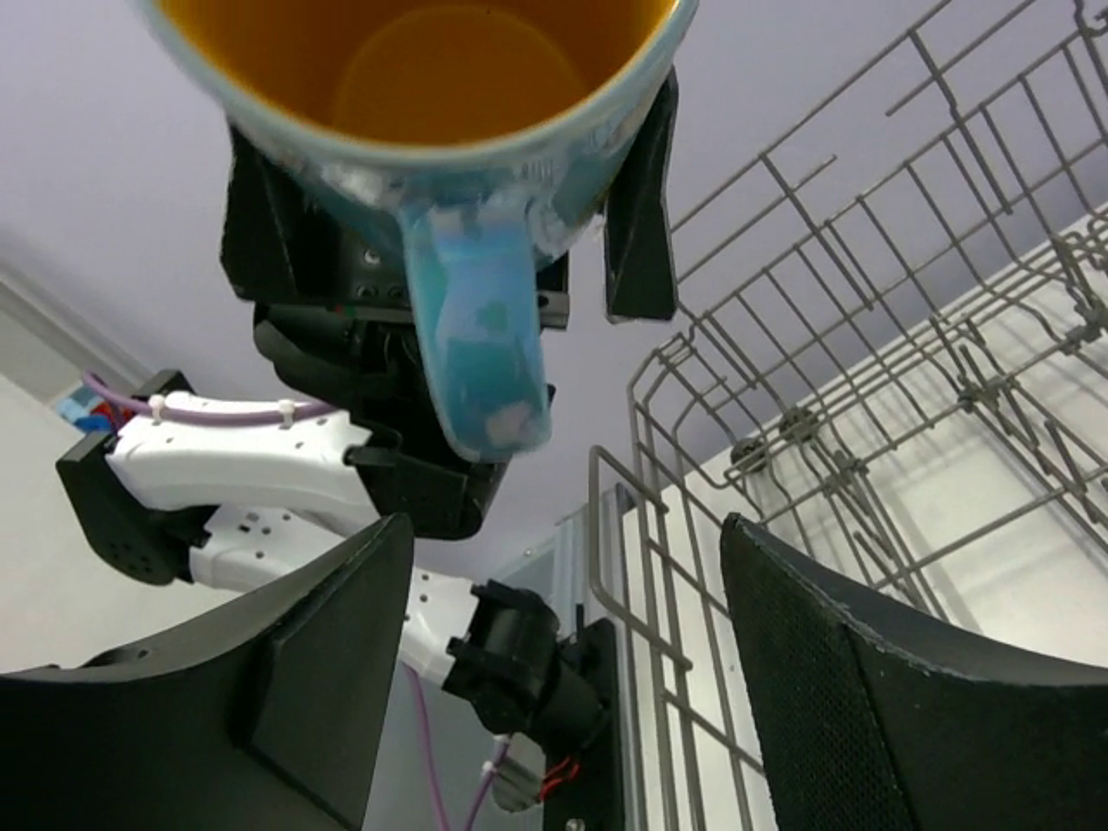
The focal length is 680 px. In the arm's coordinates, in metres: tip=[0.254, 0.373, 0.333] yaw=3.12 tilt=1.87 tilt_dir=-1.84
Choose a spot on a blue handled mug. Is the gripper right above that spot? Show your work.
Blue handled mug: at (459, 130)
Going straight down, the gripper lands: below the picture
Error right in the picture ≈ 0.023 m
Error up in the picture ≈ 0.073 m
Picture right, in the arm's axes = (cos(yaw), sin(yaw)) = (cos(3.12), sin(3.12)) = (-1.000, 0.022)
Picture up, in the arm's axes = (-sin(yaw), cos(yaw)) = (-0.022, -1.000)
Move = error right × picture right + error up × picture up = 0.023 × (-1.000, 0.022) + 0.073 × (-0.022, -1.000) = (-0.025, -0.072) m
Goal = tip + move = (0.254, 0.373) + (-0.025, -0.072) = (0.229, 0.301) m
Length of the move = √((-0.025)² + (-0.072)²) = 0.076 m
Lined up (within 0.02 m)? 0.076 ≥ 0.02, so no
